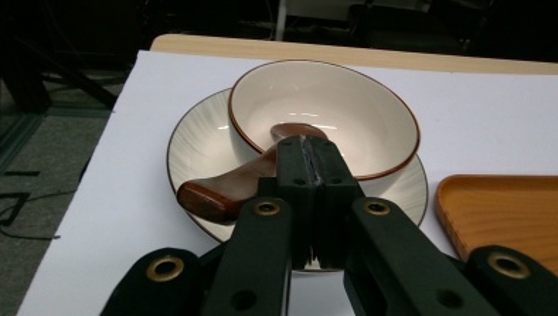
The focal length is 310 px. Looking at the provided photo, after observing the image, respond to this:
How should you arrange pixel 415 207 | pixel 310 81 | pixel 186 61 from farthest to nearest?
pixel 186 61 > pixel 310 81 > pixel 415 207

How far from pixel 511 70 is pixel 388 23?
720 millimetres

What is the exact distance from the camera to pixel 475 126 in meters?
0.32

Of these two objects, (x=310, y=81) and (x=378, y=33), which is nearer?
(x=310, y=81)

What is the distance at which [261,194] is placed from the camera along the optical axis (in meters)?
0.09

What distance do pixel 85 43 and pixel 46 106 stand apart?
0.31m

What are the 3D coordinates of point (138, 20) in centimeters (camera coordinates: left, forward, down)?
(58.5, 127.5, -57.0)

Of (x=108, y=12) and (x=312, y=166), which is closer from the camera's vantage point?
(x=312, y=166)

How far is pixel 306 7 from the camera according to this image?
5.003ft

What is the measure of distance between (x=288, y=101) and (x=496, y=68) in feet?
1.48

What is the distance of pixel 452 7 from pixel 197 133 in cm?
189.9

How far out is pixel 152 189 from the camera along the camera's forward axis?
208 mm

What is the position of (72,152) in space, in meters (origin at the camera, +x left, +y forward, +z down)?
(0.701, 1.041, -0.019)

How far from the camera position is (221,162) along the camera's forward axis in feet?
0.74

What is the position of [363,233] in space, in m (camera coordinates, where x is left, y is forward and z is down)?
(-0.019, 0.067, 0.017)

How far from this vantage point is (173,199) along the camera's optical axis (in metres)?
0.20

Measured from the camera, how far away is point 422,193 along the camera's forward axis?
19.9 cm

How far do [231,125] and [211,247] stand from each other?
73 mm

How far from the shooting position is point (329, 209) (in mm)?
82

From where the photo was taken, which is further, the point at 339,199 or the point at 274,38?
the point at 274,38

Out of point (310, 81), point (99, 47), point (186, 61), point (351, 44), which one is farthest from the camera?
point (99, 47)

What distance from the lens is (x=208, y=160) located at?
0.22 m

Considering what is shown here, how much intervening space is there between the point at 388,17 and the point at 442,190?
3.744 feet
